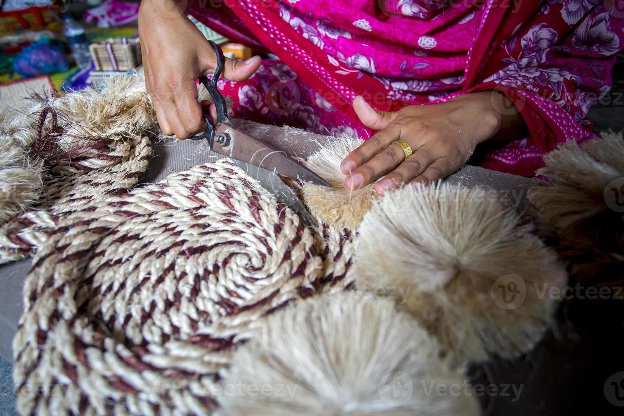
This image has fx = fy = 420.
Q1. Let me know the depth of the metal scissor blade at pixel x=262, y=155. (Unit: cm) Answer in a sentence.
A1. The depth of the metal scissor blade at pixel x=262, y=155 is 38 centimetres.

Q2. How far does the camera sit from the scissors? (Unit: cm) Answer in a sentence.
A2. The distance from the camera to the scissors is 39 centimetres.

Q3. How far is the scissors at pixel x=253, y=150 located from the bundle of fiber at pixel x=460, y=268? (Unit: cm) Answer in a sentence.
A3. As the crow flies, the scissors at pixel x=253, y=150 to the bundle of fiber at pixel x=460, y=268 is 21 centimetres.

